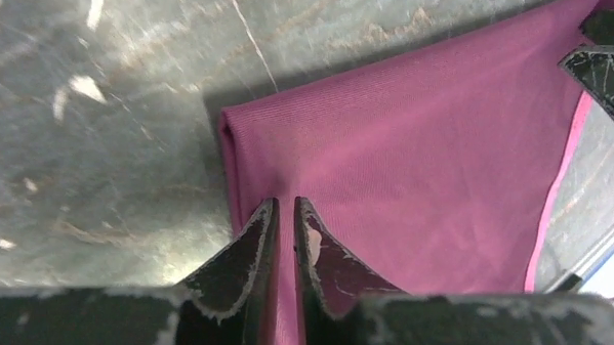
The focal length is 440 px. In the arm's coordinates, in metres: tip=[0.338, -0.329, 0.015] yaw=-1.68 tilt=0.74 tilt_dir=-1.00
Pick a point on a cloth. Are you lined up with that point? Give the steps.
Cloth: pixel (420, 142)
Spot straight below the gripper: (275, 199)
Offset right in the picture: about 0.078 m
Offset up in the picture: about 0.001 m
Picture right, in the arm's axes = (cos(yaw), sin(yaw)) = (cos(-1.68), sin(-1.68)) = (-0.109, -0.994)
Picture up, in the arm's axes = (-sin(yaw), cos(yaw)) = (0.994, -0.109)
Move = offset right * picture right + offset up * picture up = 0.078 * (-0.109, -0.994) + 0.001 * (0.994, -0.109) = (-0.008, -0.078) m
New position = tip + move = (0.338, -0.329) + (-0.008, -0.078) = (0.330, -0.407) m
Length of the move = sqrt((-0.008)^2 + (-0.078)^2) = 0.078 m
Lined up (within 0.02 m)? 0.078 >= 0.02, so no
